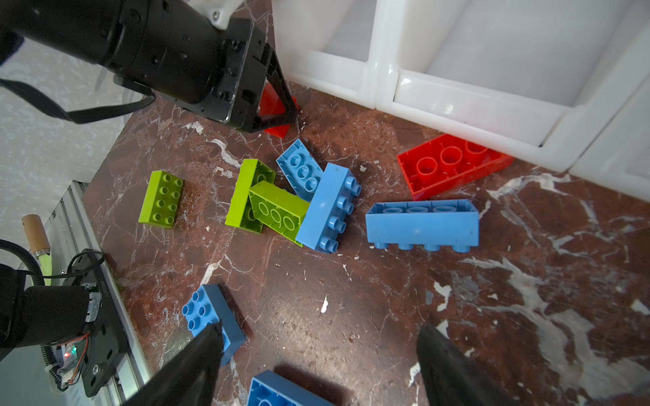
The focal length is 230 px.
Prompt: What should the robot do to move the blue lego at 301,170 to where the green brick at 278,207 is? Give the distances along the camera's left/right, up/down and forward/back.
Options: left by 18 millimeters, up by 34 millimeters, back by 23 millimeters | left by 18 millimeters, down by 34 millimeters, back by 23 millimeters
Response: left by 18 millimeters, down by 34 millimeters, back by 23 millimeters

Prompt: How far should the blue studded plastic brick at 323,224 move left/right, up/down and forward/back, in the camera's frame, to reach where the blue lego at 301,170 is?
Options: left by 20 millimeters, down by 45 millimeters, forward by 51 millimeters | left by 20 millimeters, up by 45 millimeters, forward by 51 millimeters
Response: left by 20 millimeters, up by 45 millimeters, forward by 51 millimeters

